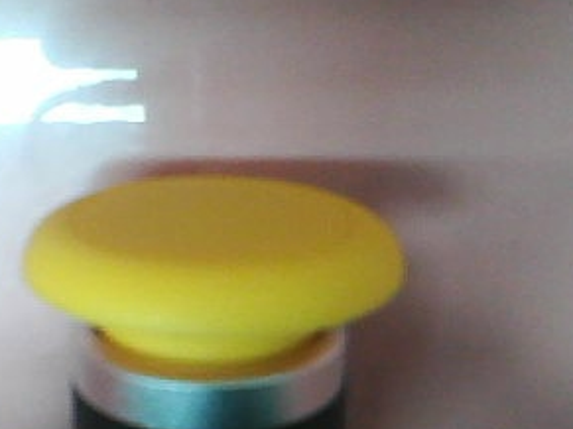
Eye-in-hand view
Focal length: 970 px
<question>Compare the depth of the point at (201,256) and the point at (455,221); which is closer to the camera?</question>
<answer>the point at (201,256)</answer>
<question>How much distance separates the camera from the point at (166,282)? Roughly is fine.</question>
<answer>approx. 0.09 m</answer>
<question>Check whether the distance from the camera to the point at (24,174) is below 0.074 m.</question>
<answer>nope</answer>
<question>Camera distance of the point at (451,256)? Roughly is fine.</question>
<answer>approx. 0.13 m</answer>
<question>Tell me the distance between the camera and the point at (193,111). Roughly is fine.</question>
<answer>approx. 0.13 m</answer>
<question>What depth does the camera see the point at (404,317) at? Roughly is fine.</question>
<answer>approx. 0.13 m</answer>
